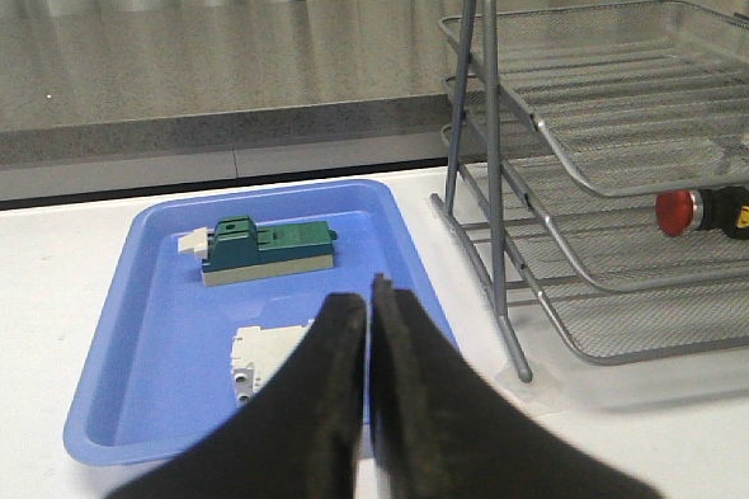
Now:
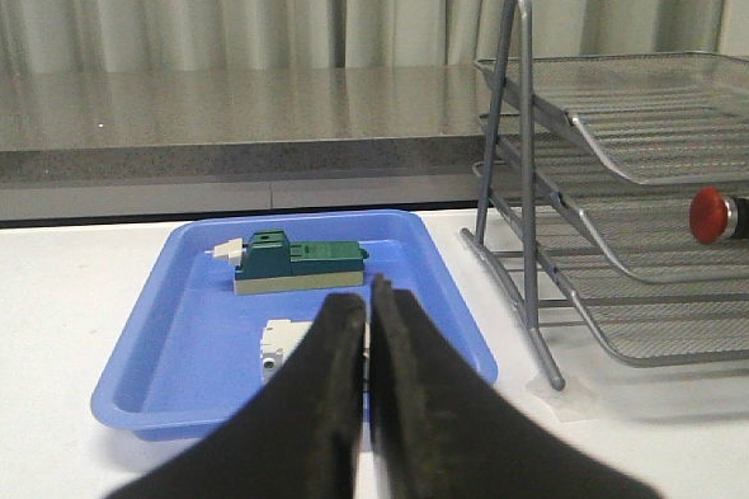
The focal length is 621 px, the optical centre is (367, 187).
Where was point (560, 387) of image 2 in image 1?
[528, 380]
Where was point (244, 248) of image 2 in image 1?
[209, 237]
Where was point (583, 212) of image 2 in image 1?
[549, 218]
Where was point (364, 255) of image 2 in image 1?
[334, 237]
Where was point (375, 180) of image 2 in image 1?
[341, 144]
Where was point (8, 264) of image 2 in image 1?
out of view
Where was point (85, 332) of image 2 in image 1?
[53, 338]
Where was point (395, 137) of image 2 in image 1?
[360, 100]
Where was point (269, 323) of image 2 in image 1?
[239, 331]
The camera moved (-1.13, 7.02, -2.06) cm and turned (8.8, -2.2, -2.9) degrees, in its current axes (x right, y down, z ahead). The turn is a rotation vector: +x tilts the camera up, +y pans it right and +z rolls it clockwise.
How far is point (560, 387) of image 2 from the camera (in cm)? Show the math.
In image 1: (528, 380)
Lens distortion: small
Corrected for the turn = (528, 380) rotated by (-8.8, 2.2, 2.9) degrees = (552, 503)
Disparity in y = 503 − 387 = 116 px
Pixels from centre = 503 − 187 = 316 px
Depth = (focal length × move down − pixels from centre × move ahead) ÷ disparity = (621 × 7.02 − 316 × (-2.06)) ÷ 116 = (4359.42 − (-650.96)) ÷ 116 = 5010.38 ÷ 116 = 43.2 cm
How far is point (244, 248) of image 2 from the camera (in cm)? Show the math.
In image 1: (209, 237)
Lens distortion: small
Corrected for the turn = (209, 237) rotated by (-8.8, 2.2, 2.9) degrees = (226, 326)
Disparity in y = 326 − 248 = 78 px
Pixels from centre = 326 − 187 = 139 px
Depth = (focal length × move down − pixels from centre × move ahead) ÷ disparity = (621 × 7.02 − 139 × (-2.06)) ÷ 78 = (4359.42 − (-286.34)) ÷ 78 = 4645.76 ÷ 78 = 59.6 cm
